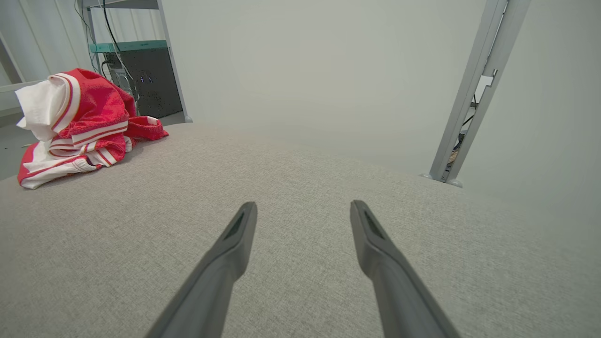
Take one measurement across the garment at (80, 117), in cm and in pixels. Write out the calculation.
Physical span ≈ 14.0 cm
Edges: (67, 72), (96, 169)
Span in pixels = √((96 - 67)² + (169 - 72)²) = 101 px
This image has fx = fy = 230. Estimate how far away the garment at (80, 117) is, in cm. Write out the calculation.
Distance from the camera = focal length × physical span / span in pixels = 230 × 14.0 / 101 = 31.9 cm
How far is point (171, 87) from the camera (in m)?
1.534
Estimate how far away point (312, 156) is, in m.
0.410
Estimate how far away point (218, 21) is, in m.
0.728
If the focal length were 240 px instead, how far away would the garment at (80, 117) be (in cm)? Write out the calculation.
Distance from the camera = focal length × physical span / span in pixels = 240 × 14.0 / 101 = 33.3 cm
